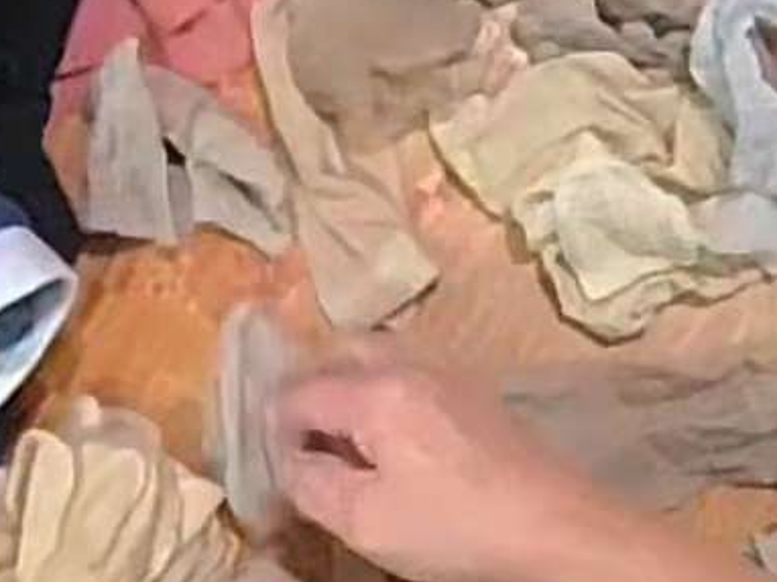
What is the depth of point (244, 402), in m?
0.549
